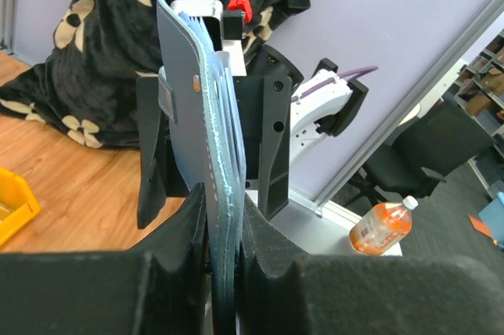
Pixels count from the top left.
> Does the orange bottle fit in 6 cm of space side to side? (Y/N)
N
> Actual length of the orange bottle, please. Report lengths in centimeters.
20.4 cm
